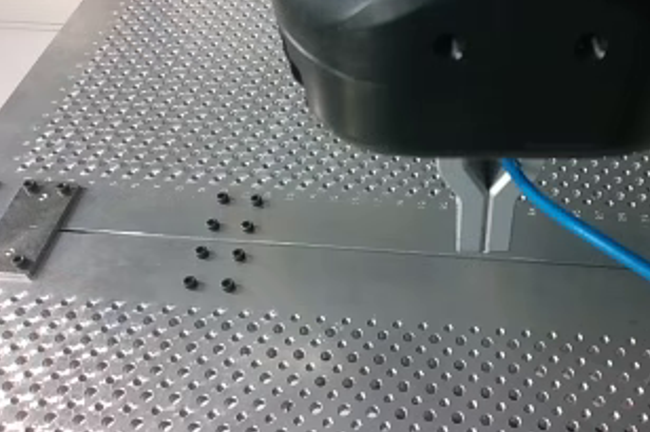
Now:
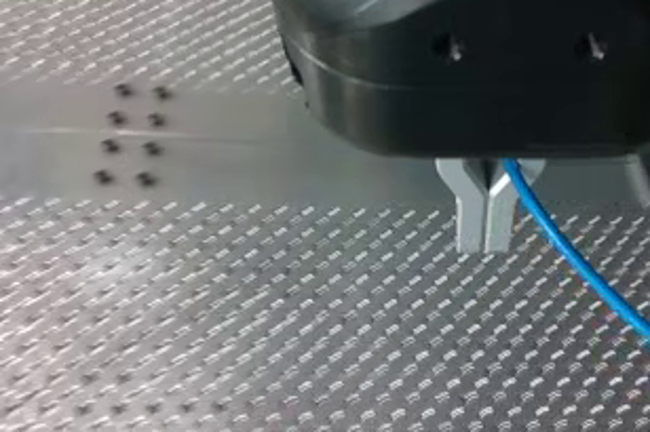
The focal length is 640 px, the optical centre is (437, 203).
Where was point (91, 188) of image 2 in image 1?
[179, 293]
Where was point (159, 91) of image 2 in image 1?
[255, 199]
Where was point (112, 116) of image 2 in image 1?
[210, 223]
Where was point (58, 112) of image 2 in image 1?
[165, 218]
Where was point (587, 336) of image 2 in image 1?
out of view
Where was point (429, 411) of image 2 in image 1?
out of view
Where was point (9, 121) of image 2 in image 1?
[124, 226]
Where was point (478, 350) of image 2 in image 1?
out of view
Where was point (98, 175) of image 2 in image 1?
[187, 281]
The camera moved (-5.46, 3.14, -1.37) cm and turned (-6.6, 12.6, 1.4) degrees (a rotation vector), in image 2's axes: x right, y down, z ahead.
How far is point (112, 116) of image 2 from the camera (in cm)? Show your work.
In image 1: (210, 223)
Lens distortion: small
Corrected for the turn = (210, 223) rotated by (6.6, -12.6, -1.4) degrees = (34, 155)
Parallax in x = 34 - 112 = -78 px
Pixels from centre = 34 - 437 = -403 px
Depth = (focal length × move right - pixels from centre × move ahead) / parallax = (640 × (-5.46) - (-403) × (-1.37)) / (-78) = (-3494.4 - 552.11) / (-78) = -4046.51 / (-78) = 51.9 cm
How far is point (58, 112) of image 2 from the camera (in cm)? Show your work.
In image 1: (165, 218)
Lens distortion: small
Corrected for the turn = (165, 218) rotated by (6.6, -12.6, -1.4) degrees = (-24, 150)
Parallax in x = -24 - 58 = -82 px
Pixels from centre = -24 - 437 = -461 px
Depth = (focal length × move right - pixels from centre × move ahead) / parallax = (640 × (-5.46) - (-461) × (-1.37)) / (-82) = (-3494.4 - 631.57) / (-82) = -4125.97 / (-82) = 50.3 cm
